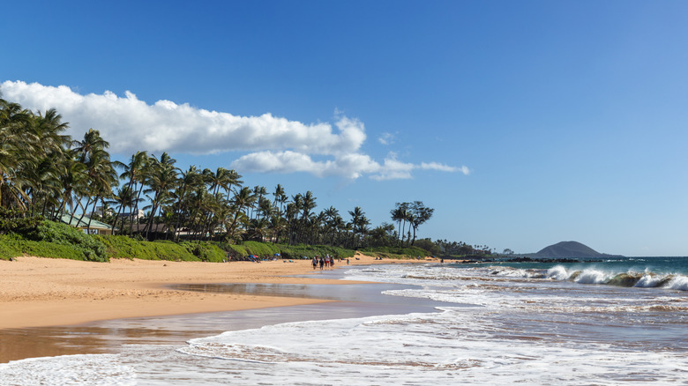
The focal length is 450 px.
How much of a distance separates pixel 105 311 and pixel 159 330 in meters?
3.29

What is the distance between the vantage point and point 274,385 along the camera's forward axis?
516 centimetres

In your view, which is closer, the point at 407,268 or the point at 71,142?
the point at 71,142

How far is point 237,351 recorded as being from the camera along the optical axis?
23.3 feet

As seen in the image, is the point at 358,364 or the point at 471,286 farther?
the point at 471,286

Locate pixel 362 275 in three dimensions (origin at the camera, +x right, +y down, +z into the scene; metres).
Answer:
(1.63, 7.44, 40.28)

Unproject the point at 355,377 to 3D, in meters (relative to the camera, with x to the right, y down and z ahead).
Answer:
(0.15, 2.36, 5.70)

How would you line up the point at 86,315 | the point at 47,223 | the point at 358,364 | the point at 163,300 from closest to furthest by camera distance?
1. the point at 358,364
2. the point at 86,315
3. the point at 163,300
4. the point at 47,223

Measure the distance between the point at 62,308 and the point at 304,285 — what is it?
14.6 m

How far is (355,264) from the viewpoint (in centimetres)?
7769

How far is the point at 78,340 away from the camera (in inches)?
293

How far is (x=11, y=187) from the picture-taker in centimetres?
3559

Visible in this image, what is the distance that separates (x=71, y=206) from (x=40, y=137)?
9.82 meters

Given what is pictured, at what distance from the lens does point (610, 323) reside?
11961 mm

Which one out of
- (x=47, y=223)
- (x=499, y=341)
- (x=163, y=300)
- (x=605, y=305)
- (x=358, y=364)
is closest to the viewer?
(x=358, y=364)

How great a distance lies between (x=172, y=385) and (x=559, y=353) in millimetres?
6242

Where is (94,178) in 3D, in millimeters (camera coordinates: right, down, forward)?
(-26087, -1524, 46750)

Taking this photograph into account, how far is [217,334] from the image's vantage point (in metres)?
8.61

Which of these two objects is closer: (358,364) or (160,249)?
(358,364)

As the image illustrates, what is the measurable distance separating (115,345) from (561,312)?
13.0 meters

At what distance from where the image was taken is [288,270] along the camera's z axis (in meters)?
44.3

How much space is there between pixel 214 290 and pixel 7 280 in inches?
307

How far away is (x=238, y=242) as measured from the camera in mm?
74562
